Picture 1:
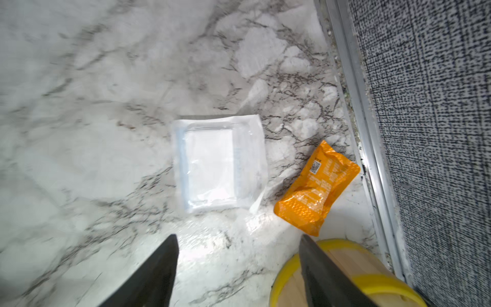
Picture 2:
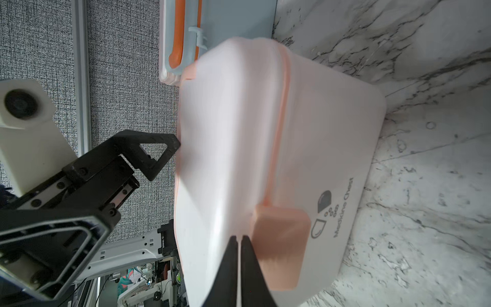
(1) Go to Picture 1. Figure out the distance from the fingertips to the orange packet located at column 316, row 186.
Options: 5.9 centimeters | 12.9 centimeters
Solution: 12.9 centimeters
